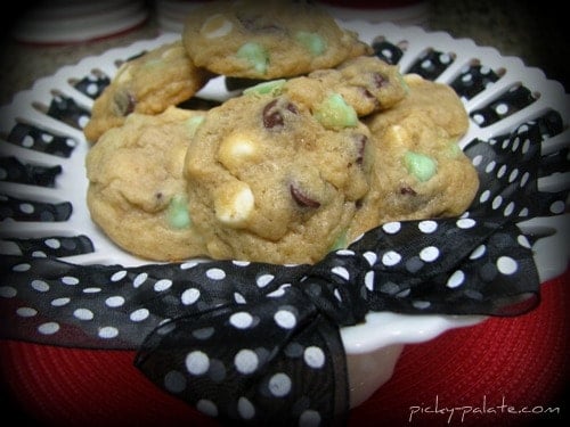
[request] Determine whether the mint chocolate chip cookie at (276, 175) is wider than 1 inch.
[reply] Yes
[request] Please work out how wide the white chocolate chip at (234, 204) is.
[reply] About 0.5 inches
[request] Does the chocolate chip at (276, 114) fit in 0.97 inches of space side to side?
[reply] Yes
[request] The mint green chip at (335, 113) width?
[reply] About 0.4 inches
